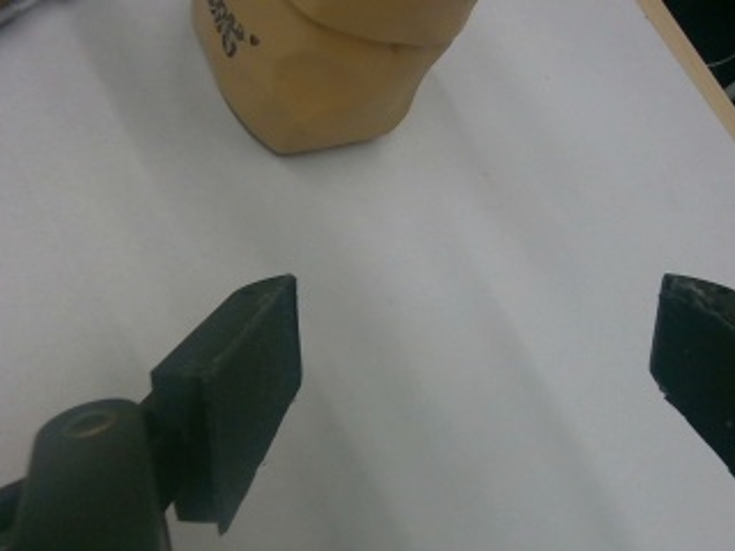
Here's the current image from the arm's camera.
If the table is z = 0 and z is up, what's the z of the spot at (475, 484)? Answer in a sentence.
Its height is 0.0 in.
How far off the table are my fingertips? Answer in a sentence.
The drop is 2.3 in.
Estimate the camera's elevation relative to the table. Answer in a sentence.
It's 5.8 in up.
